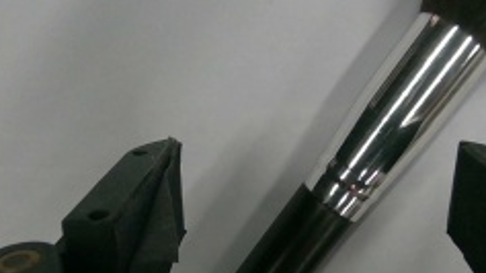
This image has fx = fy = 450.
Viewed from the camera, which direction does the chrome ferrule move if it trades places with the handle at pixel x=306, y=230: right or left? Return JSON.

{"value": "left"}

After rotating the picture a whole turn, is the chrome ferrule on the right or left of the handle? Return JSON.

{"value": "right"}

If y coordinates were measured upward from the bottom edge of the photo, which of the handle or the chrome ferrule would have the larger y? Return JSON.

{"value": "the chrome ferrule"}

